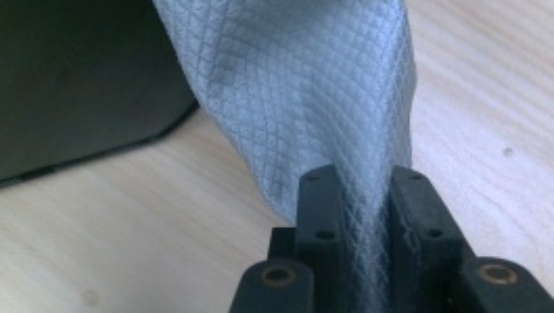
In terms of depth, which comes first from the camera: the quilted cloth at <295, 42> or the surface at <552, 186>? The quilted cloth at <295, 42> is nearer the lens.
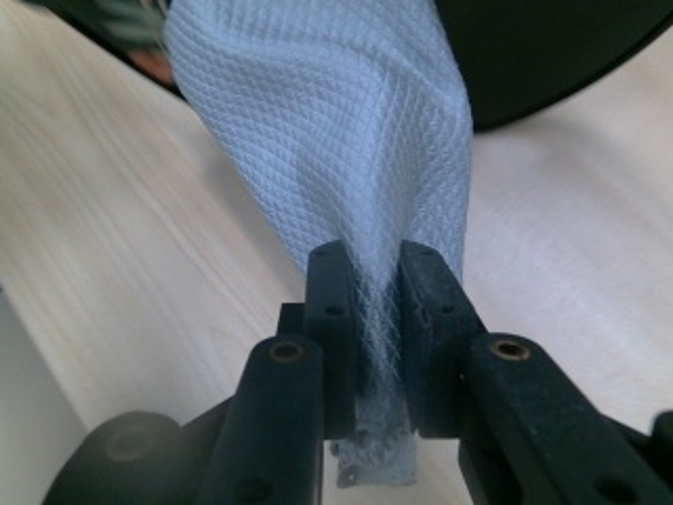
In terms of depth, which comes first from the camera: the cloth at <337, 137> or the panel at <558, 53>? The cloth is nearer the lens.
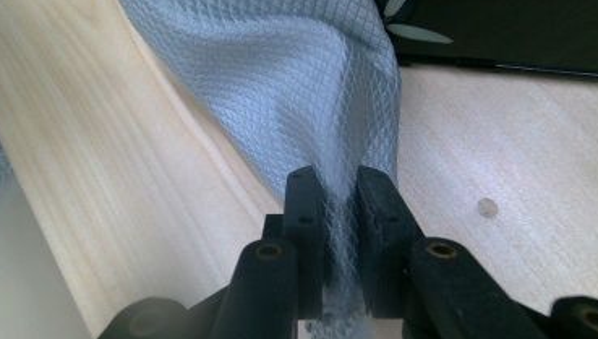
In terms of depth, which comes first from the camera: the surface at <433, 177> or the cloth at <302, 86>? The cloth at <302, 86> is nearer the lens.
